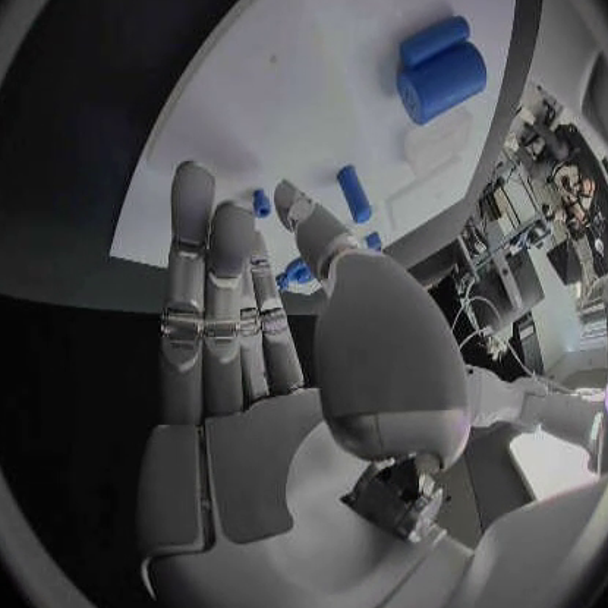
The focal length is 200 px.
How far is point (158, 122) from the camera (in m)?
0.080
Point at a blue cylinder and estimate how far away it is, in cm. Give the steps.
Position in the image: (361, 208)
Opposite edges: (343, 167), (365, 221)
Apparent size = sqrt((365 - 343)**2 + (221 - 167)**2) = 58 px
Physical size ~ 4.3 cm
Distance from the camera = focal length * physical size / apparent size = 200 * 4.3 / 58 = 14.8 cm
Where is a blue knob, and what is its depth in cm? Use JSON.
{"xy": [260, 204], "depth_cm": 14.0}
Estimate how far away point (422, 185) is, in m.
0.215
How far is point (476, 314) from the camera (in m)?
1.056
